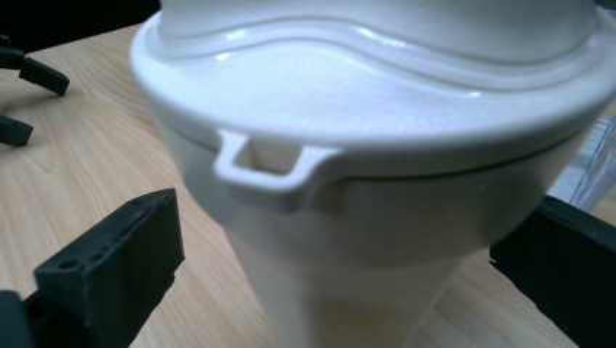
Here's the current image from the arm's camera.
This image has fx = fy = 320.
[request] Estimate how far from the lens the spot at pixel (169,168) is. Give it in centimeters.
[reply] 24.2 cm or so.
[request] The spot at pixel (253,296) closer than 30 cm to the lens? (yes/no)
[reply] yes
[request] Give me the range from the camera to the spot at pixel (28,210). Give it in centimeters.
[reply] It's 21.7 cm away.
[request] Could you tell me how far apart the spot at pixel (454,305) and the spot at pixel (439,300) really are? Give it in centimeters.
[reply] Roughly 0.7 cm in a straight line.
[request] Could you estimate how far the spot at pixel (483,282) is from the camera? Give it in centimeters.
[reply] Maybe 16.9 cm.
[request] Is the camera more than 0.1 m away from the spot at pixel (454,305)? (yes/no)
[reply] yes
